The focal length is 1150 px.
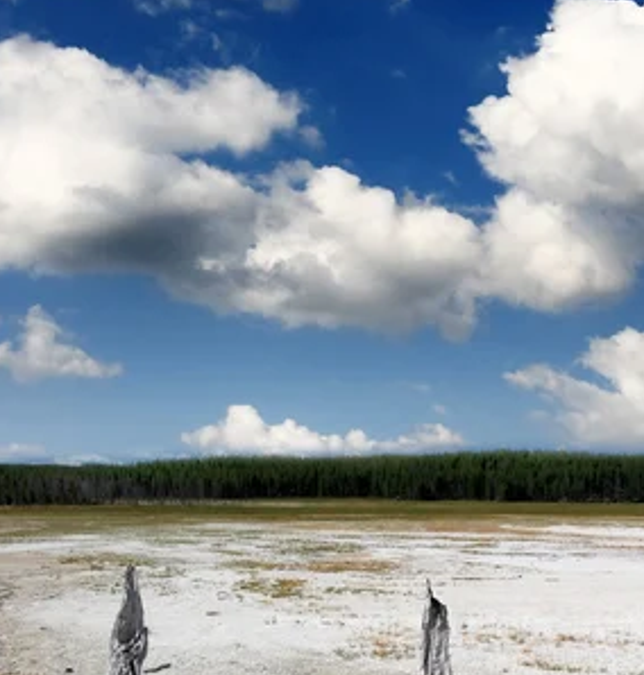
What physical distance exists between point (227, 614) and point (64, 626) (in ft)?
12.1

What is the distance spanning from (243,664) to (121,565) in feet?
69.0

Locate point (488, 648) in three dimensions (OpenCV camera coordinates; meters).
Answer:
(3.02, 5.68, 21.33)

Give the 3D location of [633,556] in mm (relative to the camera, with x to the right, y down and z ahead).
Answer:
(12947, 9134, 48878)

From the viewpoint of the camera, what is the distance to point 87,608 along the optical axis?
27.3 meters

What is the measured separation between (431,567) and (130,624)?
2859 cm

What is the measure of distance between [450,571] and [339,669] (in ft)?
64.6

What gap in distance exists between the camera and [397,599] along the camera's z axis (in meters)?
29.4

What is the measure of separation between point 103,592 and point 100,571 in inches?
258

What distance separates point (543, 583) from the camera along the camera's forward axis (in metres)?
34.5

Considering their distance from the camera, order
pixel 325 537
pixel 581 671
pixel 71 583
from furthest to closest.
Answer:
pixel 325 537 > pixel 71 583 > pixel 581 671

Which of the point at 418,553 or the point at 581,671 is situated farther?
the point at 418,553

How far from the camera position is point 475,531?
70600mm

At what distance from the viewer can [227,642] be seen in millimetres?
21820

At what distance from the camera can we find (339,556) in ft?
152

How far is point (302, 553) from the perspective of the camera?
47.3 metres

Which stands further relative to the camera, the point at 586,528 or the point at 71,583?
the point at 586,528

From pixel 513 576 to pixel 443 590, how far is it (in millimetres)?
5978

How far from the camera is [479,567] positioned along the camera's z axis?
40.8 metres

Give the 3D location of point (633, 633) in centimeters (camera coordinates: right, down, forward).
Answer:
(626, 597, 2371)

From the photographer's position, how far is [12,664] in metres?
19.8

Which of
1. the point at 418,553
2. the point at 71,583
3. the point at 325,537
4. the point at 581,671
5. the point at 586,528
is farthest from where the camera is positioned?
the point at 586,528
